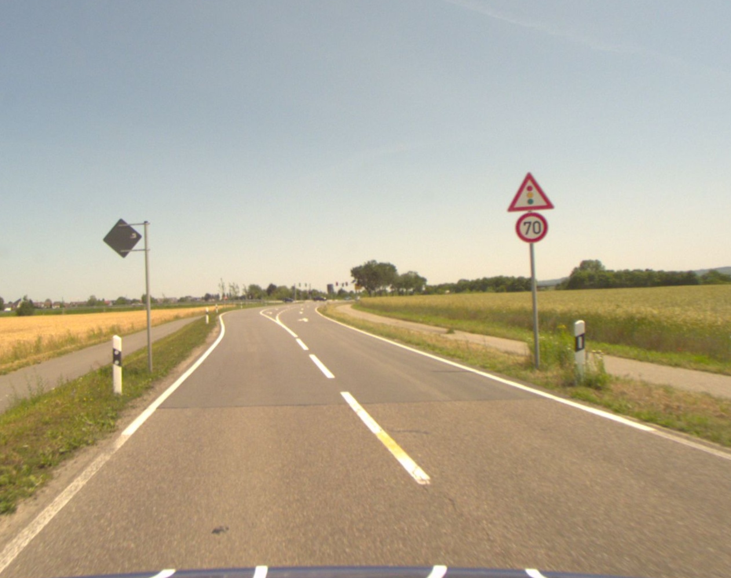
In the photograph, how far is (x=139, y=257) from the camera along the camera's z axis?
1014 centimetres

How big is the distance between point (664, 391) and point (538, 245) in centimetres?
373

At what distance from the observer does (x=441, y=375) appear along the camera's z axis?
36.7 ft

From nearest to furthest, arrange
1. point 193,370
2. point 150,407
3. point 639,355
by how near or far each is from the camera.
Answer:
1. point 150,407
2. point 193,370
3. point 639,355

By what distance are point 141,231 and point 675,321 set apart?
15.2 meters

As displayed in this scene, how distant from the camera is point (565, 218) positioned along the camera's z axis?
10.8 meters

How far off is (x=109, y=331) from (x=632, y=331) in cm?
2902

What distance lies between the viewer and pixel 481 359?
1379cm

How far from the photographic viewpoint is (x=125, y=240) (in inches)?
398

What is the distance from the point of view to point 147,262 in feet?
33.3

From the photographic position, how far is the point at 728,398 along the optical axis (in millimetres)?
10778

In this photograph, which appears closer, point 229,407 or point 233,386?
point 229,407

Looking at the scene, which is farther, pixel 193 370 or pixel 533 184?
pixel 193 370

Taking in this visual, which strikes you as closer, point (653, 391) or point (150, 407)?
point (150, 407)

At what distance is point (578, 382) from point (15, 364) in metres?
18.4

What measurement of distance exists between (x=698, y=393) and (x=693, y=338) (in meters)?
6.03

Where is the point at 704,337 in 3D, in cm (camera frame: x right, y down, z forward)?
(864, 131, 1605)

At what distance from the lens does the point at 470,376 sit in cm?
1109

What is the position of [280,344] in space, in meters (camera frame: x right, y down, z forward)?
(-3.15, 1.95, 18.29)

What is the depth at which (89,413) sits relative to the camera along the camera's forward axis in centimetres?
707

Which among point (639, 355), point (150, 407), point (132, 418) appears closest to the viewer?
point (132, 418)

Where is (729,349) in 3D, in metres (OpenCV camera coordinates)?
(8.79, 1.56, 15.30)

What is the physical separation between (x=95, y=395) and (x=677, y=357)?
14.9m
